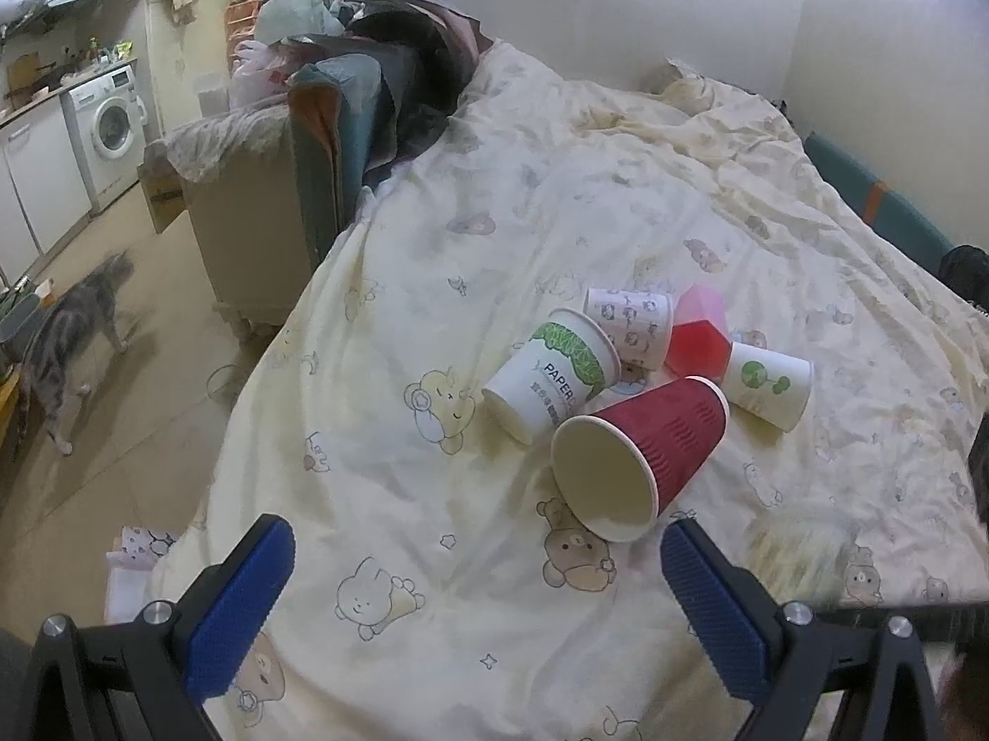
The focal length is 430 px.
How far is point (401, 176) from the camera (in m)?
0.51
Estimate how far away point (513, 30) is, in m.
1.12
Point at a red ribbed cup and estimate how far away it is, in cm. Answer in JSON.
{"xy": [643, 462], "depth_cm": 22.2}
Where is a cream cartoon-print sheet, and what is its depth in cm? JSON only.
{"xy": [474, 614], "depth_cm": 22.7}
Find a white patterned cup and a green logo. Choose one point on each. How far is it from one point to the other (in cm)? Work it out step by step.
White patterned cup: at (632, 325), depth ~ 33.5 cm
Green logo: at (769, 382), depth ~ 31.3 cm
Difference across the image ~ 13.4 cm
Depth difference = 33.5 - 31.3 = 2.2 cm
Straight-line distance = sqrt(difference across the image**2 + depth difference**2) = sqrt(13.4**2 + 2.2**2) = 13.6 cm
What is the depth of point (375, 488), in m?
0.26
